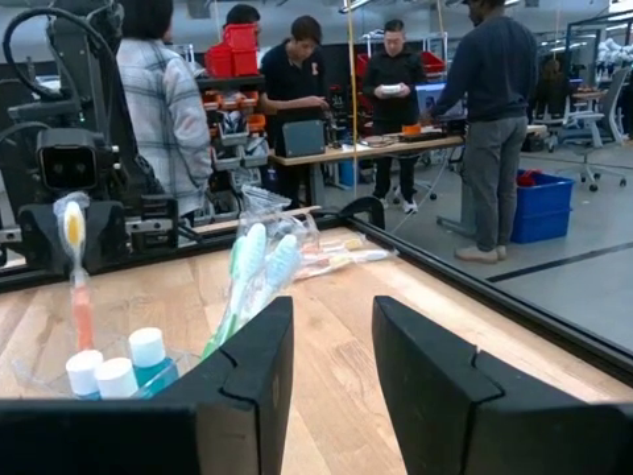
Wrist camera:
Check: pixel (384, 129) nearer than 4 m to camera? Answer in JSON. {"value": true}
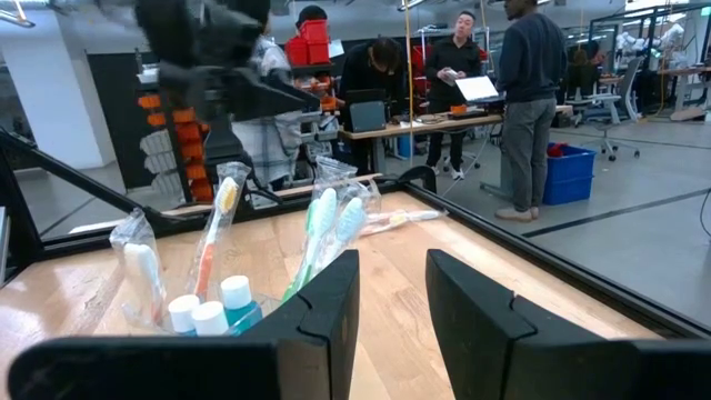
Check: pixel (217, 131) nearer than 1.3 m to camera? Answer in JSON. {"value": true}
